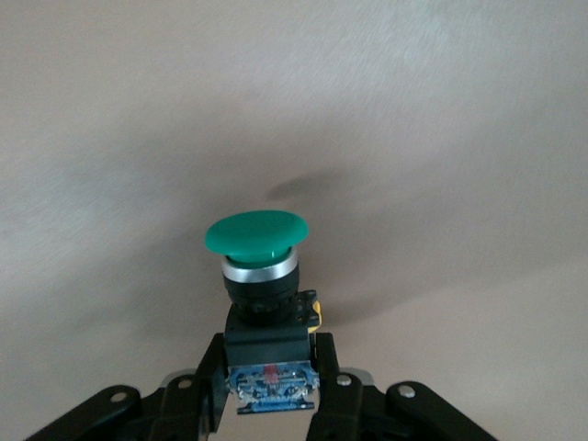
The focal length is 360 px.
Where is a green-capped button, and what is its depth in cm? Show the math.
Pixel: (255, 239)
Edge pixels: (205, 238), (303, 238)
Span in the image = 303 − 205 = 98 px
Real span ≈ 3.7 cm
Depth = focal length × real span / span in the image = 360 × 3.7 / 98 = 13.6 cm
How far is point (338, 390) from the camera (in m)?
0.110
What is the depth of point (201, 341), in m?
0.192
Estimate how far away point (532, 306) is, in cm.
18.4
